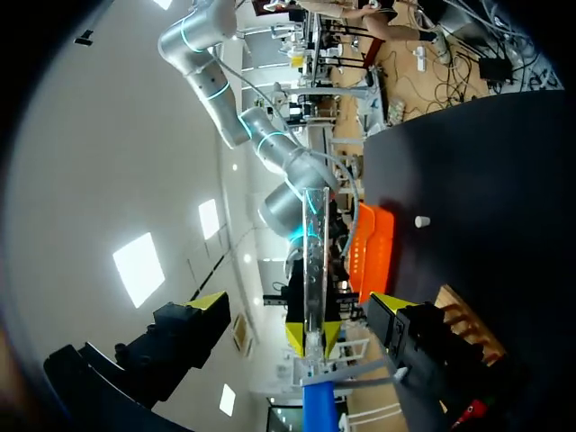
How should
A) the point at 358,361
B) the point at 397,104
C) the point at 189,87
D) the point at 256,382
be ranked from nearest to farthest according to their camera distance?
the point at 397,104, the point at 189,87, the point at 358,361, the point at 256,382

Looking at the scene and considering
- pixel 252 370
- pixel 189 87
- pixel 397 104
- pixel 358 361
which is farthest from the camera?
pixel 252 370

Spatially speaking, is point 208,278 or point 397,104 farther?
point 208,278

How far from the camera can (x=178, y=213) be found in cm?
222.2

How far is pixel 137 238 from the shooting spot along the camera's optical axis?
142.2 cm

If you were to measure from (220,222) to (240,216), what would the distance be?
1.072 metres

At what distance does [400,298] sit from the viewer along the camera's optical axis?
434 millimetres

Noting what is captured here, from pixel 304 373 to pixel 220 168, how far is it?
509.4 centimetres

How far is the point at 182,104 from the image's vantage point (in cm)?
201.3

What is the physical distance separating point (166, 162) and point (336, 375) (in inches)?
102.90

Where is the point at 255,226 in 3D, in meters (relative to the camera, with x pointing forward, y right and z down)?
(5.559, -1.253, 0.025)

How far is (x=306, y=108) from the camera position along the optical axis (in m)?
4.073

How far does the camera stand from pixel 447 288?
0.239 meters

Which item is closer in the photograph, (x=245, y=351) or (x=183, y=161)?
(x=183, y=161)

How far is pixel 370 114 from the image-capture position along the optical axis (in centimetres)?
190.2

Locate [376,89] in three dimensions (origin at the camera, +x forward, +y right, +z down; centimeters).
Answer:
(158.5, 87.2, -150.4)

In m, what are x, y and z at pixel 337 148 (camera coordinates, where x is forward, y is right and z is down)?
(4.229, 0.936, -1.822)

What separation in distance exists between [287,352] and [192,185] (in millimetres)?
4583

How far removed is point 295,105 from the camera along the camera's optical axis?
456.9 cm

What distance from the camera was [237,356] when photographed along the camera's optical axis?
333.8 cm

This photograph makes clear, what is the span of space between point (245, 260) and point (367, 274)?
4561 millimetres

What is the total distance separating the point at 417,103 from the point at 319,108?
3.498 meters
